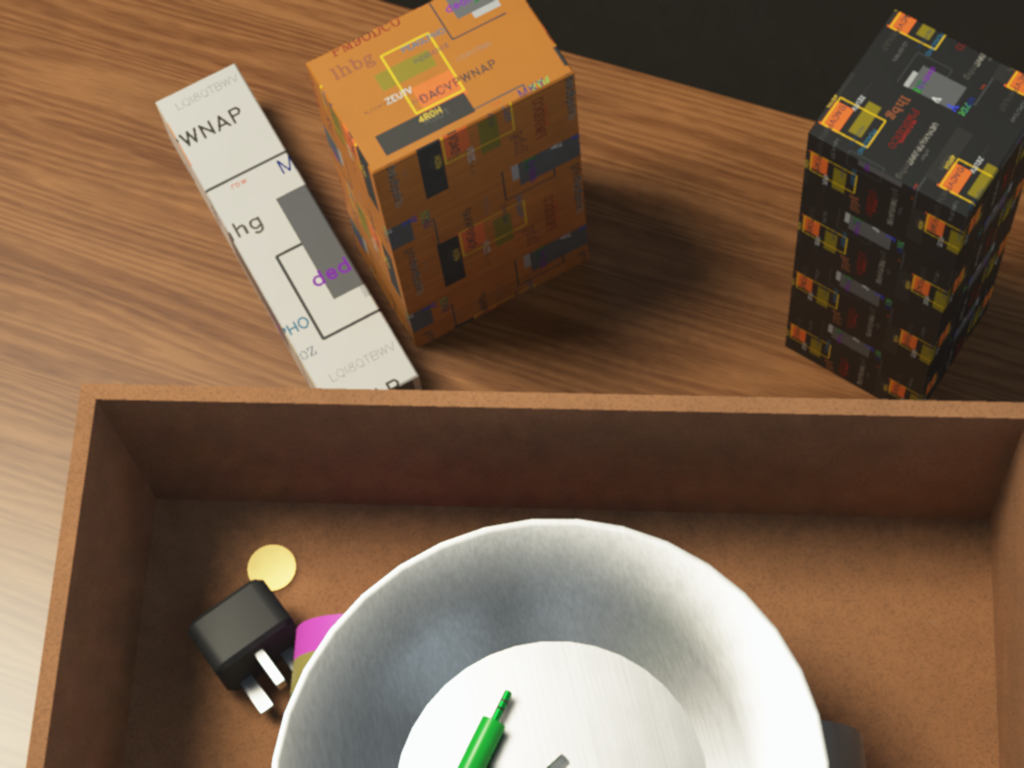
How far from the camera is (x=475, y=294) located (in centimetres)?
102.7

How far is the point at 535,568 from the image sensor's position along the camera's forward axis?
89.7 cm

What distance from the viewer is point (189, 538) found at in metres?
1.009

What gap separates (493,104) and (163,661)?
0.298 m

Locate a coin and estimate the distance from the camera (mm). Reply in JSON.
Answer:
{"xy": [273, 566], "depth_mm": 999}

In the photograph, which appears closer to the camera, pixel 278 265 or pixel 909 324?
pixel 909 324

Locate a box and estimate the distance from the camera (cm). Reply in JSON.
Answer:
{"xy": [456, 157], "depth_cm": 91.3}

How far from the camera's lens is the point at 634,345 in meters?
1.038

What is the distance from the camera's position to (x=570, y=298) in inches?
41.34

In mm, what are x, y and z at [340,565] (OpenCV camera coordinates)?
(-79, 84, 999)

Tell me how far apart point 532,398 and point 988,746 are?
0.835ft

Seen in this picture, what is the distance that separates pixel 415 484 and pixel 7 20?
1.178ft

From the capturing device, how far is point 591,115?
3.580ft

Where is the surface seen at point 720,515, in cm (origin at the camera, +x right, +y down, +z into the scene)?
(9.6, 6.0, 99.6)

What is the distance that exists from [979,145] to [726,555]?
0.239m

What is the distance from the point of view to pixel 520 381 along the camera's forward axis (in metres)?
1.034

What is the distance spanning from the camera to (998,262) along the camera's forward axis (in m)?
0.980

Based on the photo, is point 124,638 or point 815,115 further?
point 815,115

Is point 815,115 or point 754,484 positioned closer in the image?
point 754,484
